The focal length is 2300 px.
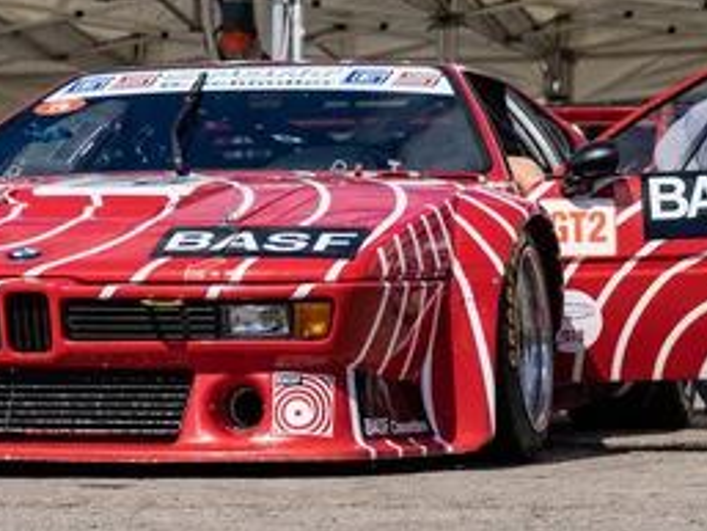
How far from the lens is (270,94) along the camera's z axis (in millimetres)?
6670

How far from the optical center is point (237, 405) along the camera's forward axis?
5.36m

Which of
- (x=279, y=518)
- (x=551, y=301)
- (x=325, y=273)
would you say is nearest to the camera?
(x=279, y=518)

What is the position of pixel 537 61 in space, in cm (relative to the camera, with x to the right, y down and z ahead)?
(167, -185, 2092)

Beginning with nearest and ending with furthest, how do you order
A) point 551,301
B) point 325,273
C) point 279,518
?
1. point 279,518
2. point 325,273
3. point 551,301

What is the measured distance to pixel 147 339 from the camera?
520 cm

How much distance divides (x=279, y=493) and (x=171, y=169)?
167 cm

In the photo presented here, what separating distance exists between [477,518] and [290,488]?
0.78 m

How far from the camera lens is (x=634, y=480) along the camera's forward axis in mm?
5349

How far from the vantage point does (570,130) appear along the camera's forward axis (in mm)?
8365

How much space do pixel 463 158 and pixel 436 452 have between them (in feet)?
3.97

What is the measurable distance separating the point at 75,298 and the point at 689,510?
1493 mm

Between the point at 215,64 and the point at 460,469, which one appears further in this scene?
the point at 215,64

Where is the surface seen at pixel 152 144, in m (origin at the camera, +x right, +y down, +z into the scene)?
(-0.57, -0.34, 6.50)

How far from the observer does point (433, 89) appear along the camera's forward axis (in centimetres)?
671

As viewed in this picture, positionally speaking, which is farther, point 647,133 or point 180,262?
point 647,133

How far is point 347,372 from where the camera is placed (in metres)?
5.28

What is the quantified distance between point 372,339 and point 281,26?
8564 millimetres

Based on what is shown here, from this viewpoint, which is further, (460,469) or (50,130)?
(50,130)

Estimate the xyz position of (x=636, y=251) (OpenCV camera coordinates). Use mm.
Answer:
(816, -40, 6649)

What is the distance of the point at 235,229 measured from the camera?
5.40 metres

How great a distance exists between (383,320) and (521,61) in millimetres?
15782

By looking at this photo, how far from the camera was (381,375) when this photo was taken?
538 cm
